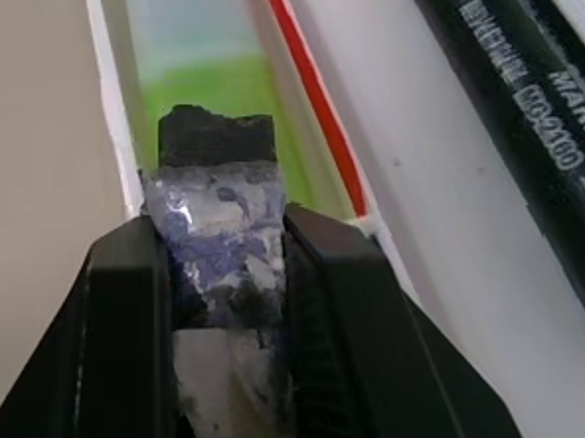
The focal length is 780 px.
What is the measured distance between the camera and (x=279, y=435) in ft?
0.266

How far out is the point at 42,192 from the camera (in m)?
0.160

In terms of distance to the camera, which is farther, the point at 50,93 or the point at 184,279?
the point at 50,93

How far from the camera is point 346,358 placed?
69 mm

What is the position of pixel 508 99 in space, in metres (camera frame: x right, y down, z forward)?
(0.039, -0.022, 0.152)

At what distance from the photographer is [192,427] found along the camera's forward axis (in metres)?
0.081

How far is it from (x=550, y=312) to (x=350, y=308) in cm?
8.3

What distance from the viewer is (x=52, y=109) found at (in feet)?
0.561

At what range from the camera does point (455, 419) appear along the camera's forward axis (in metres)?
0.067

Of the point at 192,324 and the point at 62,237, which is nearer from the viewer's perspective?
the point at 192,324

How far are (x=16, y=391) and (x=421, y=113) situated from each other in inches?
4.56

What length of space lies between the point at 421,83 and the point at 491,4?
0.021m

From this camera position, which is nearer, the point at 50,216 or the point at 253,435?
the point at 253,435

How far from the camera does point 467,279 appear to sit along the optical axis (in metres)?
0.148

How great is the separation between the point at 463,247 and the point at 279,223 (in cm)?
7.0

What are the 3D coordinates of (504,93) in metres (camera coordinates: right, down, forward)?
(0.039, -0.024, 0.152)

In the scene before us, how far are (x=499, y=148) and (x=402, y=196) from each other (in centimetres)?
2.0

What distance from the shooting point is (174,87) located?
0.469 feet

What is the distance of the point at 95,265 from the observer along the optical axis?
0.253 feet

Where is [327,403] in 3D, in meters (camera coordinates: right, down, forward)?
(0.003, 0.016, 0.072)

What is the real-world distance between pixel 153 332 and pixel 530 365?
9.0 centimetres
